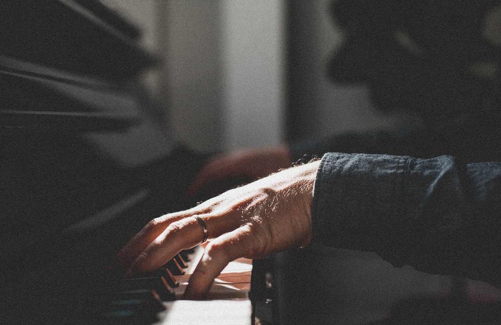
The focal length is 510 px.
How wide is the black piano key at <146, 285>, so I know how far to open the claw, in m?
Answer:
0.009 m
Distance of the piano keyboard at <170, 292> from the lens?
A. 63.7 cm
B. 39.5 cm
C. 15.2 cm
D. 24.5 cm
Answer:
B.
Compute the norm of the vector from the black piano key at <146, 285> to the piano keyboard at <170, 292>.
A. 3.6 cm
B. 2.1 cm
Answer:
B.
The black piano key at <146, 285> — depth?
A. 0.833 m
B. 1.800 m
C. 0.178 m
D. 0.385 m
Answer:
D.
